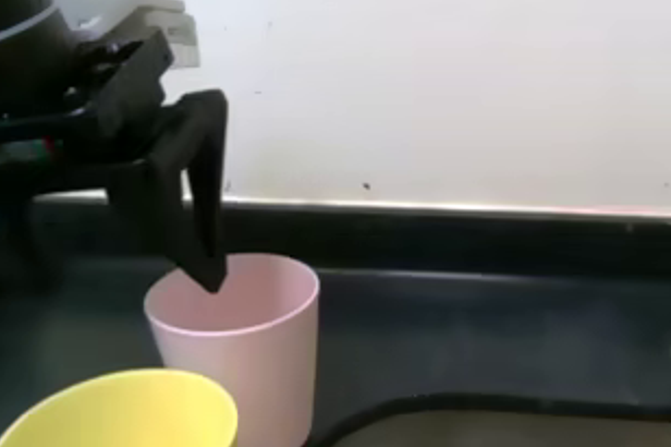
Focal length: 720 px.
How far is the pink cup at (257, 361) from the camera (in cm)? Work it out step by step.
Physical size ≈ 6.5 cm
Edge pixels: (166, 361), (314, 361)
Size in the image = 314 - 166 = 148 px
Distance from the camera = focal length · physical size / size in the image = 720 · 6.5 / 148 = 31.6 cm
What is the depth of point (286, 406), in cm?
32.7
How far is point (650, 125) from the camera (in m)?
0.462
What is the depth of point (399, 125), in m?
0.479
